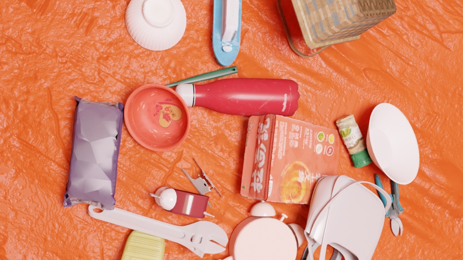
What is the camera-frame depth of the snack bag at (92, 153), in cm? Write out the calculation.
Opposite edges: (100, 101), (89, 203)
True span across the line of sight ≈ 19.0 cm
Span in pixels = sqrt((100 - 89)^2 + (203 - 101)^2) = 103 px
Focal length ≈ 460 px
Depth = focal length * true span / span in pixels = 460 * 19.0 / 103 = 84.9 cm
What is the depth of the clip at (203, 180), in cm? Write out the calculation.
Opposite edges: (192, 158), (221, 196)
True span across the line of sight ≈ 9.5 cm
Span in pixels = sqrt((221 - 192)^2 + (196 - 158)^2) = 48 px
Depth = focal length * true span / span in pixels = 460 * 9.5 / 48 = 91.0 cm
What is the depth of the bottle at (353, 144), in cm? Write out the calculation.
Opposite edges: (343, 116), (364, 166)
True span across the line of sight ≈ 11.3 cm
Span in pixels = sqrt((364 - 343)^2 + (166 - 116)^2) = 54 px
Depth = focal length * true span / span in pixels = 460 * 11.3 / 54 = 96.3 cm
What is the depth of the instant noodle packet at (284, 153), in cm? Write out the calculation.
Opposite edges: (244, 154), (337, 166)
True span across the line of sight ≈ 18.7 cm
Span in pixels = sqrt((337 - 244)^2 + (166 - 154)^2) = 94 px
Depth = focal length * true span / span in pixels = 460 * 18.7 / 94 = 91.5 cm
